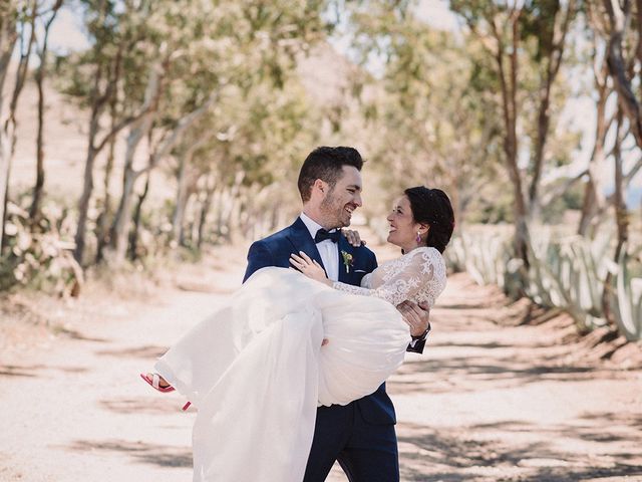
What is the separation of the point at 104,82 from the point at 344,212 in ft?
104

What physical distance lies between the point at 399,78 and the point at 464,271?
10306 millimetres

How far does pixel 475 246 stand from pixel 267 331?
1058 inches

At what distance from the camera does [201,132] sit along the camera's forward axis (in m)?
35.4

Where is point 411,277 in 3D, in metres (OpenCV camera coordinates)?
(0.40, 0.16, 4.16)

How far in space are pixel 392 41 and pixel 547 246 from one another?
6624mm

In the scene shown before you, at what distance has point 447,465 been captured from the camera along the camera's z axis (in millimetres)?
7848

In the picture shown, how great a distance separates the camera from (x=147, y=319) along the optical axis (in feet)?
58.4

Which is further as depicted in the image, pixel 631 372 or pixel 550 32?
pixel 550 32

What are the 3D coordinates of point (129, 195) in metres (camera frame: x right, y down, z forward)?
(-4.68, -1.12, 22.94)

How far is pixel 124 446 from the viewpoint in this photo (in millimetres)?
7926

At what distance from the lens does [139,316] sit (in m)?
18.2

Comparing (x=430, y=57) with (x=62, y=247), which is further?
(x=430, y=57)

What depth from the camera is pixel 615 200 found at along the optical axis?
59.8ft

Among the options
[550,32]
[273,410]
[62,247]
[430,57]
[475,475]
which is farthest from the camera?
[430,57]

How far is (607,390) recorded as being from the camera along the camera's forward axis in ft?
37.9

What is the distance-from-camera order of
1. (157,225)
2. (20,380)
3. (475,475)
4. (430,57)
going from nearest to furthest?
(475,475) → (20,380) → (430,57) → (157,225)

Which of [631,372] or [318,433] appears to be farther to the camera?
[631,372]

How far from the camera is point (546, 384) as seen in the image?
12070mm

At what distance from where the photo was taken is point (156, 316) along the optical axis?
1839cm

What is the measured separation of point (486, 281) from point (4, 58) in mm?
17738

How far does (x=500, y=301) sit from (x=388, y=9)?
25.7 feet

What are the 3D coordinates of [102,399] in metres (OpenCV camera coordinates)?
(-2.36, 1.71, 10.13)
